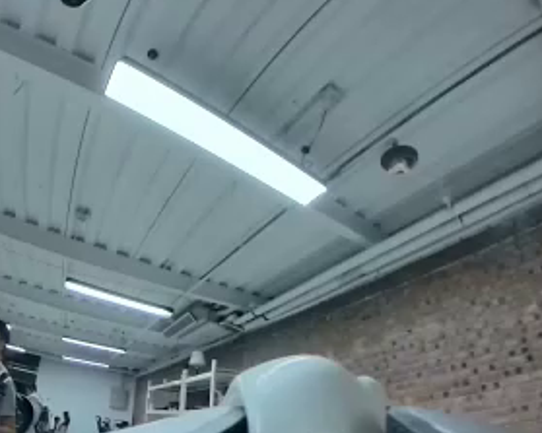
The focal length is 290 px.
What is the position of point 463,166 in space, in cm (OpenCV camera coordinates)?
(130.5, -38.9, 176.6)

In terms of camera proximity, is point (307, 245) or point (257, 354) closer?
point (307, 245)

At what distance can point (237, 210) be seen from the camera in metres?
2.272

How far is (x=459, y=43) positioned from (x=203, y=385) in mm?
3951

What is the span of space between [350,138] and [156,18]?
3.894 feet

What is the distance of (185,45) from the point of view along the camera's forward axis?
52.37 inches

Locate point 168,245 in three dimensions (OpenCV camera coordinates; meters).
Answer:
(-0.955, 0.253, 2.694)

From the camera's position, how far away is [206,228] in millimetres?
2457

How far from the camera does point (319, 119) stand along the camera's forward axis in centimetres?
161.3

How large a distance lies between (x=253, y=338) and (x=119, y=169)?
2543mm

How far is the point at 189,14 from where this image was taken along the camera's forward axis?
3.997ft

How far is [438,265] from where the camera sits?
1.958 m

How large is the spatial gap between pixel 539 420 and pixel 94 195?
130.71 inches

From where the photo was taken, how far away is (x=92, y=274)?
3167mm

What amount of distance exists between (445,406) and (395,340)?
0.631 metres

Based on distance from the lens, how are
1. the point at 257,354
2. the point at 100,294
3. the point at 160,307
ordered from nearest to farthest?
1. the point at 100,294
2. the point at 160,307
3. the point at 257,354

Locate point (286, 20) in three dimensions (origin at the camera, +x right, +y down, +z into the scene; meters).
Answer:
(0.044, -0.878, 1.221)

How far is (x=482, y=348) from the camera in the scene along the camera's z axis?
142.6cm

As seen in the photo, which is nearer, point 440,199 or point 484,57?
point 484,57

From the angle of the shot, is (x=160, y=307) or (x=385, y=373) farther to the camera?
(x=160, y=307)

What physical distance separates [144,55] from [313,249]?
78.78 inches

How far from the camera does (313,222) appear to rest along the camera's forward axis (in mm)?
2366

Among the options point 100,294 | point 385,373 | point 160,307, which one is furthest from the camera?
point 160,307
